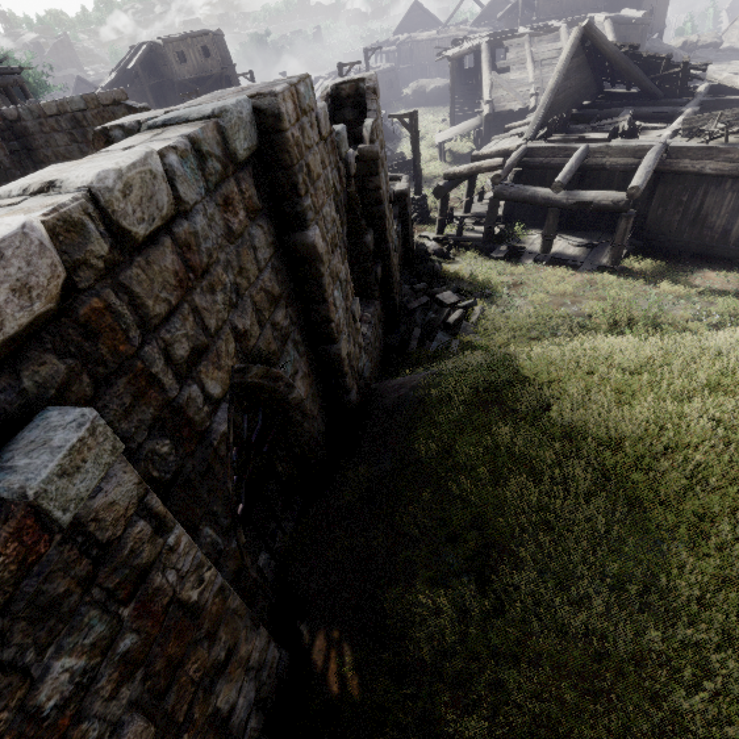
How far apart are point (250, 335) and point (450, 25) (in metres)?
66.7

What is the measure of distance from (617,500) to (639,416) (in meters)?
1.06

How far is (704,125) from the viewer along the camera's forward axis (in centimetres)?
1398

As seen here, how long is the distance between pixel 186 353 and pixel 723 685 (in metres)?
4.25

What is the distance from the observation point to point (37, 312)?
187 cm

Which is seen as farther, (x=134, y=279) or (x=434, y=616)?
(x=434, y=616)

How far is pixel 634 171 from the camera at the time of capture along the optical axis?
1448 centimetres

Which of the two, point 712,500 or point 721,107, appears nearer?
point 712,500

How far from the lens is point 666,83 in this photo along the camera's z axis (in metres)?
18.8

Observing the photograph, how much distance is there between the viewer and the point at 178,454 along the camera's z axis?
2.99 metres

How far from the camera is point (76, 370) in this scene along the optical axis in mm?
2181

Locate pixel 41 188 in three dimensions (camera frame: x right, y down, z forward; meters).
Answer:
(-1.89, -1.04, 2.32)

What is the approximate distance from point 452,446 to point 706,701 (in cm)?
280

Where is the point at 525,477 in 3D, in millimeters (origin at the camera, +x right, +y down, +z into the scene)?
(1570, 1092, 4355)

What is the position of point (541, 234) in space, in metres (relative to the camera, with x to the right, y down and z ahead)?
(6.32, -5.00, 15.65)

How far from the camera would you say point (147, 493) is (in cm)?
225

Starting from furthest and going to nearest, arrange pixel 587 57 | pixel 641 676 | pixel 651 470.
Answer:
pixel 587 57 > pixel 651 470 > pixel 641 676

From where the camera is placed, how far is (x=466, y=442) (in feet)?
16.5

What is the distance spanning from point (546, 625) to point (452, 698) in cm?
90

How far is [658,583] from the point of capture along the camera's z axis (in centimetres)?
331

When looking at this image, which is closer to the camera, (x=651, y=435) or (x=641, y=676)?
(x=641, y=676)

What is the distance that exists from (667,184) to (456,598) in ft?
52.9

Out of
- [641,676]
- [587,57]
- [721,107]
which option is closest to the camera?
[641,676]
